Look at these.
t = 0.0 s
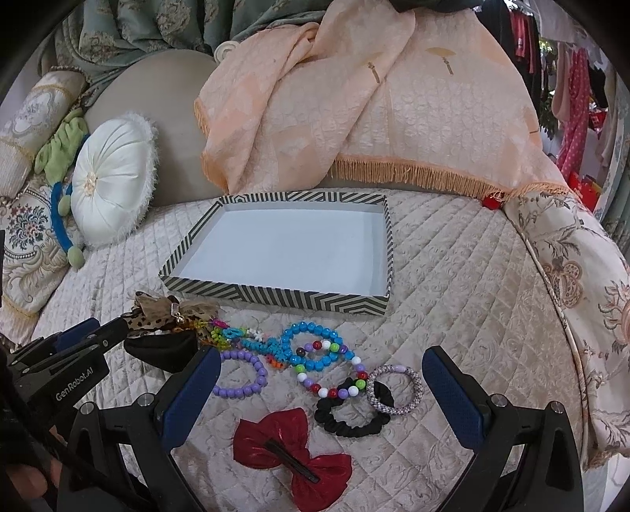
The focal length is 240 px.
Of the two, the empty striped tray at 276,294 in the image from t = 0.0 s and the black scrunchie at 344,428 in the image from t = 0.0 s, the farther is the empty striped tray.
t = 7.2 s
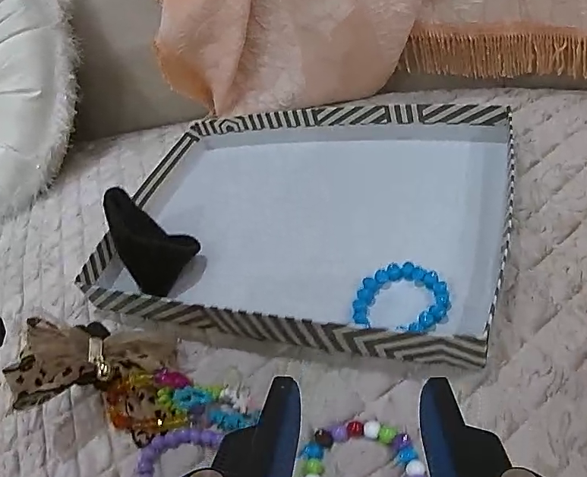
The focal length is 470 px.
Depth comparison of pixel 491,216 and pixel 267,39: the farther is pixel 267,39.
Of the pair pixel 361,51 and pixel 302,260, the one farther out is pixel 361,51.
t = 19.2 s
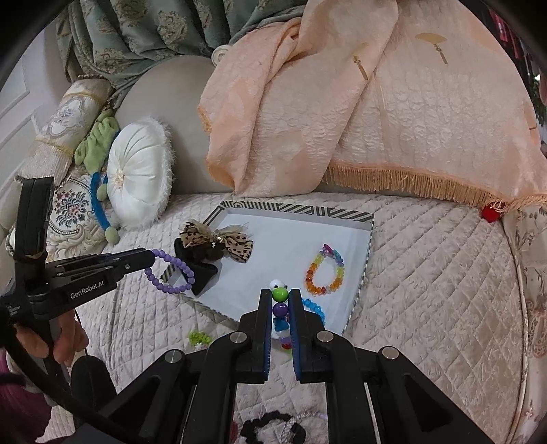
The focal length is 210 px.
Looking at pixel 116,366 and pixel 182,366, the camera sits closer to pixel 182,366.
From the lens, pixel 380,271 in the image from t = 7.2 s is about 31 cm away.
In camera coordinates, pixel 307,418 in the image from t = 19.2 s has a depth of 17 cm.
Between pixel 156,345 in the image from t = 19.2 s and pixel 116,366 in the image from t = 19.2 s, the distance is 12 cm.
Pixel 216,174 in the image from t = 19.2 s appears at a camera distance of 50 cm.
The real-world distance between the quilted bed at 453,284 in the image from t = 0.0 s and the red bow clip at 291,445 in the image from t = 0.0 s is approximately 28 cm.
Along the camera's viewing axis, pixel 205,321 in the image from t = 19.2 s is 31 cm out.
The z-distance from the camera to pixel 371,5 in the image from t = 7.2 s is 41 cm.
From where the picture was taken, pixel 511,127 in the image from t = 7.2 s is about 33 cm away.
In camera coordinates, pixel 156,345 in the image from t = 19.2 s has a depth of 29 cm.
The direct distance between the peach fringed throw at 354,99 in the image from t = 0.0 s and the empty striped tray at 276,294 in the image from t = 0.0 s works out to 38 cm.
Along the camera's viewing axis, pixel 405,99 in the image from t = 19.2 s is 24 cm out.
